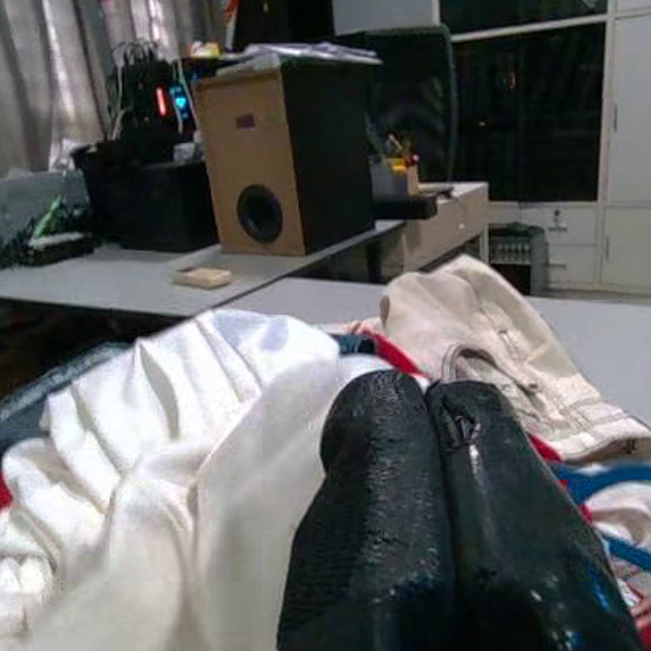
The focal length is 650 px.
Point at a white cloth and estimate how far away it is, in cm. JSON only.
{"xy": [485, 321], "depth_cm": 63.3}
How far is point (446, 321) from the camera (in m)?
0.552
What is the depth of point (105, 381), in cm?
36.1
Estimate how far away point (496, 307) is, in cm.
64.5
